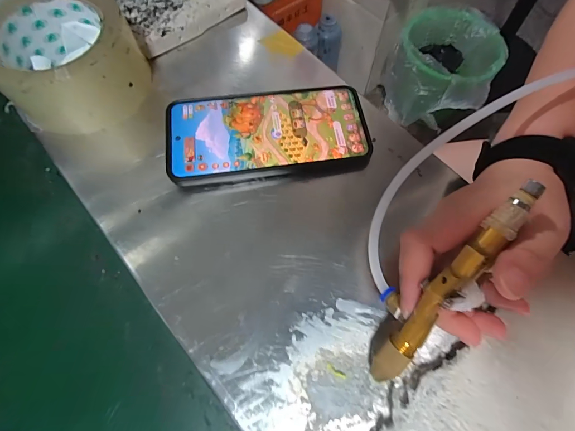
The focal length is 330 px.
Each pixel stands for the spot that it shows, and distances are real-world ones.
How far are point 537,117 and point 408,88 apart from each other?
0.801 m

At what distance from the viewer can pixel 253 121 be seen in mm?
274

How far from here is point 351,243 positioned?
0.248 m

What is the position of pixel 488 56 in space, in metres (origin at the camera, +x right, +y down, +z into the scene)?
(0.596, -0.469, 0.914)

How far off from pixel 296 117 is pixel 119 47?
0.144m

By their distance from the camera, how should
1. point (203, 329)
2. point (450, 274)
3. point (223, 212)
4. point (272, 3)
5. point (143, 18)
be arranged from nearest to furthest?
point (450, 274), point (203, 329), point (223, 212), point (143, 18), point (272, 3)

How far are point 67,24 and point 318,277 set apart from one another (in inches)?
11.87

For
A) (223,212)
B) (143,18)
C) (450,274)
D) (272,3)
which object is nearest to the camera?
(450,274)

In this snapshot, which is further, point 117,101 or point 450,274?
point 117,101

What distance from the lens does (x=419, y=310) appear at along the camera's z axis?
0.174 meters

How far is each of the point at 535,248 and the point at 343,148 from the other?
15.0cm

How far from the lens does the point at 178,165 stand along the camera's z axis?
0.257 m

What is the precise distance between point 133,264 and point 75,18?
8.60 inches

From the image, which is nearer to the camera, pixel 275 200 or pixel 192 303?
pixel 192 303

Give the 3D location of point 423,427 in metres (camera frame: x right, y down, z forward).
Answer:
(0.080, 0.123, 0.191)

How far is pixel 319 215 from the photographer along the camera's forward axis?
0.855 ft

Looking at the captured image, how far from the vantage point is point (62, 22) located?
291mm

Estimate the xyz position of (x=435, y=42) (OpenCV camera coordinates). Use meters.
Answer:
(0.473, -0.549, 0.993)

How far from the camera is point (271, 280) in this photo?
238mm

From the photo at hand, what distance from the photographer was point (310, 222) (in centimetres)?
25.8

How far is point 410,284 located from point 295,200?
0.388 ft

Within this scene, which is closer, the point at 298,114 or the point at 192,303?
the point at 192,303

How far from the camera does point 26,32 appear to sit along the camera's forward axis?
0.283 meters
